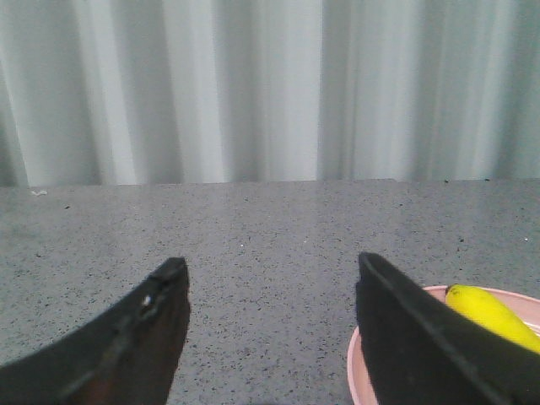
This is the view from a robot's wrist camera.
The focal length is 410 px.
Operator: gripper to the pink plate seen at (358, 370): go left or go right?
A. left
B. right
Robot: B.
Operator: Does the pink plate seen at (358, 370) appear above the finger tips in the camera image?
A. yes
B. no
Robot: B.
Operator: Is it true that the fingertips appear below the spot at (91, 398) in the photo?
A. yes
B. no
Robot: B.
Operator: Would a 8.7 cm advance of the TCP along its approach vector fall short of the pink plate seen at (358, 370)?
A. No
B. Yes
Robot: B.
